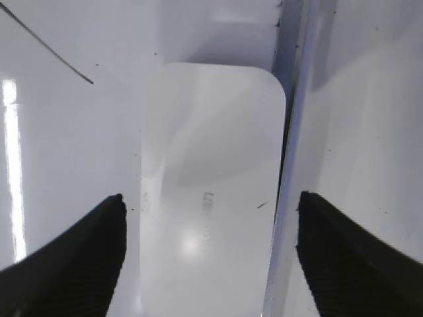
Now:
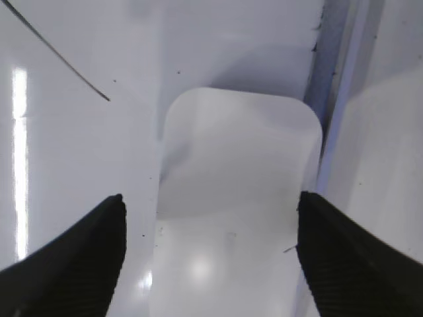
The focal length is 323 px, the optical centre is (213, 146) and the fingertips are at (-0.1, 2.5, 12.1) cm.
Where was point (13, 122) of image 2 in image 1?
[4, 109]
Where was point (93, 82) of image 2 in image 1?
[77, 67]
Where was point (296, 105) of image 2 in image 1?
[264, 75]
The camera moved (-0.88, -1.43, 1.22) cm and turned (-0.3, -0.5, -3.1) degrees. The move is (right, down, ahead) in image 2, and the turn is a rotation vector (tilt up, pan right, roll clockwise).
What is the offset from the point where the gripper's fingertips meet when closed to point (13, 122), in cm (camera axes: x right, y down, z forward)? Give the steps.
In image 1: (4, 109)
Lens distortion: small
Without the rotation = (4, 109) rotated by (0.3, 0.5, 3.1) degrees = (10, 96)
Parallax in y = 96 - 122 = -26 px
Pixels from centre = 96 - 146 = -50 px
Depth = (focal length * move down - pixels from centre * move ahead) / parallax = (323 * (-1.43) - (-50) * 1.22) / (-26) = (-461.89 - (-61)) / (-26) = -400.89 / (-26) = 15.4 cm
Right of the camera = (x - centre x) * depth / focal length = (13 - 213) * 15.4 / 323 = -9.5 cm
Down from the camera = (y - centre y) * depth / focal length = (122 - 146) * 15.4 / 323 = -1.1 cm
Offset = (right, down, depth) - fingertips = (-9.5, -1.1, 15.4) - (-0.1, 2.5, 12.1) = (-9.4, -3.6, 3.3) cm
Between the fingers? no
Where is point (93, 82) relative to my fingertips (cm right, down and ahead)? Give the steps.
In image 1: (77, 67)
Lens distortion: small
Without the rotation = (77, 67) rotated by (0.3, 0.5, 3.1) degrees = (85, 58)
Parallax in y = 58 - 82 = -24 px
Pixels from centre = 58 - 146 = -88 px
Depth = (focal length * move down - pixels from centre * move ahead) / parallax = (323 * (-1.43) - (-88) * 1.22) / (-24) = (-461.89 - (-107.36)) / (-24) = -354.53 / (-24) = 14.8 cm
Right of the camera = (x - centre x) * depth / focal length = (93 - 213) * 14.8 / 323 = -5.5 cm
Down from the camera = (y - centre y) * depth / focal length = (82 - 146) * 14.8 / 323 = -2.9 cm
Offset = (right, down, depth) - fingertips = (-5.5, -2.9, 14.8) - (-0.1, 2.5, 12.1) = (-5.4, -5.4, 2.7) cm
Between the fingers? no
